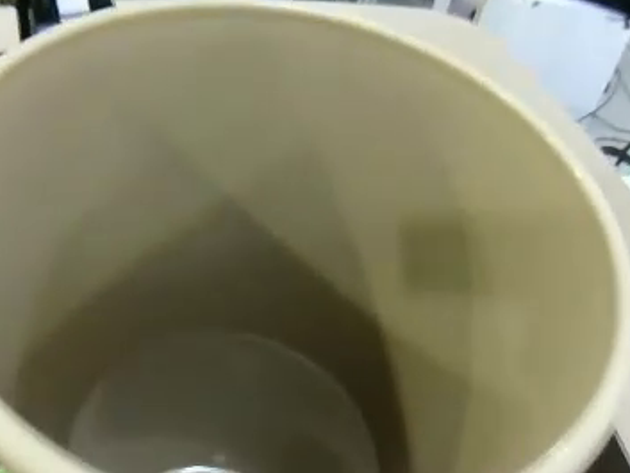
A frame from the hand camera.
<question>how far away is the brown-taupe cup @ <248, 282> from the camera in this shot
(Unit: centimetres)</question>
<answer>15.2 centimetres</answer>
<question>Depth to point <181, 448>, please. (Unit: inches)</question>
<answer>6.3 inches</answer>
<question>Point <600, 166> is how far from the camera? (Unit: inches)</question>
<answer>16.2 inches</answer>
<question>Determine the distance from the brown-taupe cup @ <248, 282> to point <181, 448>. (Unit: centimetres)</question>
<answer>4.9 centimetres</answer>
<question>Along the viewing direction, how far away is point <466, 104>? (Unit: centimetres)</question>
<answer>11.0 centimetres</answer>
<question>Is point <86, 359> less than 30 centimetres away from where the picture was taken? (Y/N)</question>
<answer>Y</answer>
